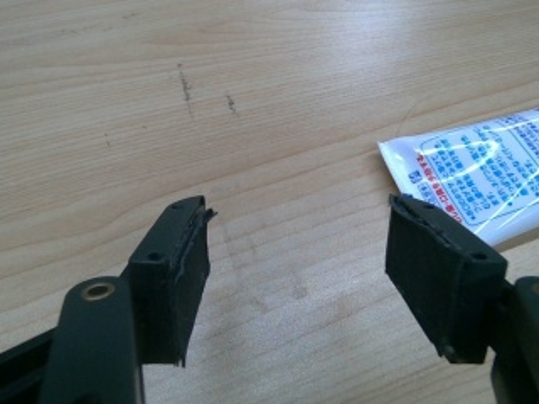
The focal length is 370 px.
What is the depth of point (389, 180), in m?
0.164
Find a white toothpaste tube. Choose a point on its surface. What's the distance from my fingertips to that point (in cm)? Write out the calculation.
Where the fingertips would meet: pixel (290, 226), depth ~ 11.4 cm
White toothpaste tube: pixel (512, 170), depth ~ 14.2 cm
Forward = object depth - fingertip depth = 14.2 - 11.4 = 2.8 cm
Right of the fingertips ~ 8.9 cm
Down from the fingertips ~ -2.0 cm
Distance = sqrt(forward**2 + right**2 + down**2) = sqrt(2.8**2 + 8.9**2 + (-2.0)**2) = 9.5 cm
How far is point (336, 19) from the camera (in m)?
0.222
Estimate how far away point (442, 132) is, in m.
0.165
